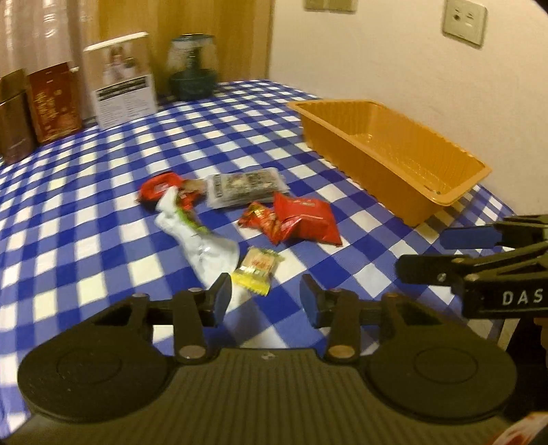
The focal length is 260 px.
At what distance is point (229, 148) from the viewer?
0.372m

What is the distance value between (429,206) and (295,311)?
173mm

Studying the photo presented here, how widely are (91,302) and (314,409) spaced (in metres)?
0.205

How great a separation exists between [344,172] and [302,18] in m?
0.528

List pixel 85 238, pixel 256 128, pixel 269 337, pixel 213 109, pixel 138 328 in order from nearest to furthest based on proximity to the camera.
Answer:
pixel 138 328 → pixel 269 337 → pixel 85 238 → pixel 256 128 → pixel 213 109

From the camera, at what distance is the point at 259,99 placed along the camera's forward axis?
0.569 meters

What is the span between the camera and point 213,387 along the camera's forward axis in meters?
0.047

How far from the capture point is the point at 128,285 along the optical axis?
18.9 centimetres

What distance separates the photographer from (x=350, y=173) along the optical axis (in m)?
0.311

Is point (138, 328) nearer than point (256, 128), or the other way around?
point (138, 328)

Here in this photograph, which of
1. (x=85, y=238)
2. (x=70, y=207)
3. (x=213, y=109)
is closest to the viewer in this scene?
(x=85, y=238)

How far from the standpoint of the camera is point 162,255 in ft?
0.715

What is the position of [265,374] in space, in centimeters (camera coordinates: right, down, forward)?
(0.0, 3.8, 5.3)

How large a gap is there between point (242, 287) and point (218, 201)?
0.096m

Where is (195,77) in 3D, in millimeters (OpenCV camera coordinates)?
(-162, -319, 515)

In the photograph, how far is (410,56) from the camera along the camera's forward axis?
37.6cm

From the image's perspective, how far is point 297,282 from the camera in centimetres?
20.3

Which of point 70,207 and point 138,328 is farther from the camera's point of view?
point 70,207

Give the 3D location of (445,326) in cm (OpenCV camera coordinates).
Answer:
(5.7, 3.5, 6.1)

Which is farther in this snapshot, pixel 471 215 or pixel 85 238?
pixel 471 215

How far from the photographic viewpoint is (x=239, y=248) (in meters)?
0.227

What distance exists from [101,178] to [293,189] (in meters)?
0.266

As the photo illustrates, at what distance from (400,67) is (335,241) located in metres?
0.426
